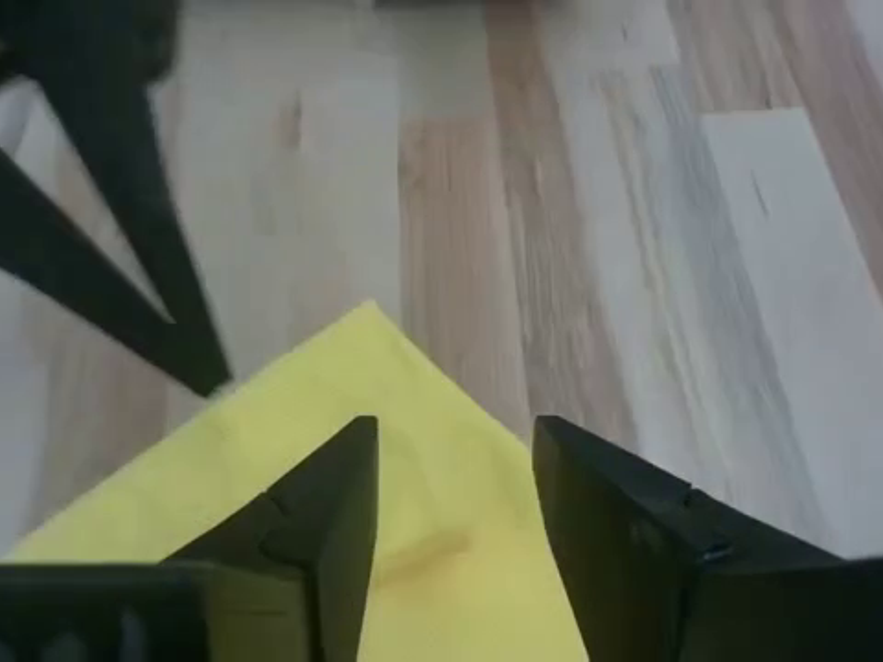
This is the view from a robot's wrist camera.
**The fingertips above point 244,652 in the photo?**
Yes.

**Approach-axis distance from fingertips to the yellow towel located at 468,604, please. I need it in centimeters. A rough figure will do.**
Approx. 5cm.

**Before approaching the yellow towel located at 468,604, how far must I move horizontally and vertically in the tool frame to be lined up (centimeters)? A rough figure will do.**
1cm right and 9cm down.

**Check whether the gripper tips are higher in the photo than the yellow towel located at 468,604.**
Yes.

